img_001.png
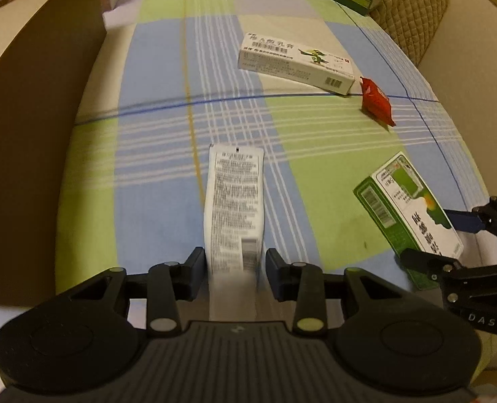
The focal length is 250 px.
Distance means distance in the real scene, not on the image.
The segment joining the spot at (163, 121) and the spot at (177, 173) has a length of 2 inches.
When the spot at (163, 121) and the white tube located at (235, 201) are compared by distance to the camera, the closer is the white tube located at (235, 201).
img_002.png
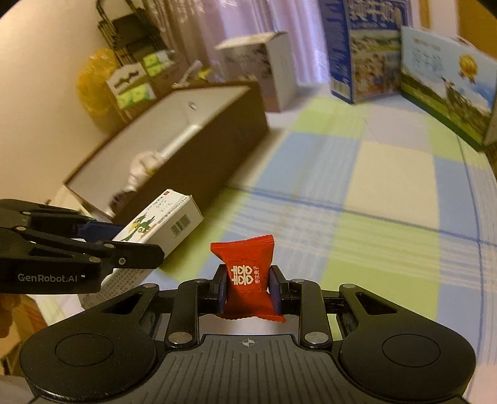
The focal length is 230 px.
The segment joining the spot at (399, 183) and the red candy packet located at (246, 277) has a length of 12 inches.
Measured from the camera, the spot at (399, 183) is 12 inches away.
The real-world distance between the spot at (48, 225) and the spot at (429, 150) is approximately 22 inches.
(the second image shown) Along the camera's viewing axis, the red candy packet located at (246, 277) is 5 inches out.
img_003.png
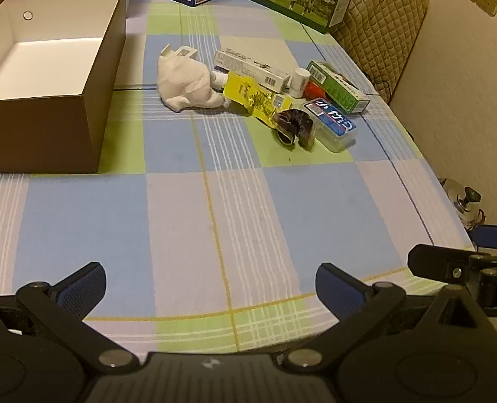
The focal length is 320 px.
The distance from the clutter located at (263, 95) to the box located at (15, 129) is 14 inches.
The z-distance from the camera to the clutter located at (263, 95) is 19 inches.
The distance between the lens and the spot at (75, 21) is 18 inches.
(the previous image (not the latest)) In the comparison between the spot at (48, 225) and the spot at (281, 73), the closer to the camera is the spot at (48, 225).
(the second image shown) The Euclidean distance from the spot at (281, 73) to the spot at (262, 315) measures 20 inches.
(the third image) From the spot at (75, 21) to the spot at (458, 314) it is 26 inches.
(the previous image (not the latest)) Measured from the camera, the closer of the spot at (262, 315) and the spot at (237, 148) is the spot at (262, 315).
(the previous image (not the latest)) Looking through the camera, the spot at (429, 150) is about 13 inches away.
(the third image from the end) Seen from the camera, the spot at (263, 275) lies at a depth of 6 inches.
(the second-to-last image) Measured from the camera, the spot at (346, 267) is 10 inches away.
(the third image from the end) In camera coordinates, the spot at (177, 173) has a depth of 8 inches.
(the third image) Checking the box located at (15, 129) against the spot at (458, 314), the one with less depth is the spot at (458, 314).
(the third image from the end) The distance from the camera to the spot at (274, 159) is 8 inches.
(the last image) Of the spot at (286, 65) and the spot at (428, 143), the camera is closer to the spot at (286, 65).
